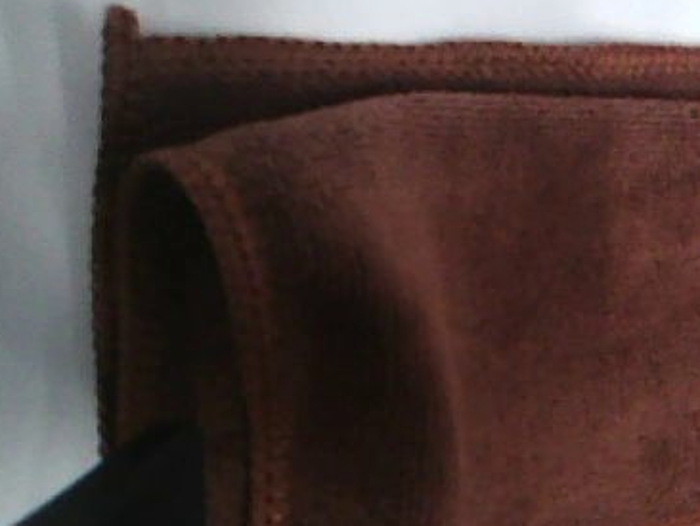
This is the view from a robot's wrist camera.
I need to line up with the towel near (630, 310). How far sideways?
Answer:
right by 3.1 centimetres
Distance from the jaw tips to the towel near (630, 310) along the approach axis?
Answer:
approx. 6.4 centimetres
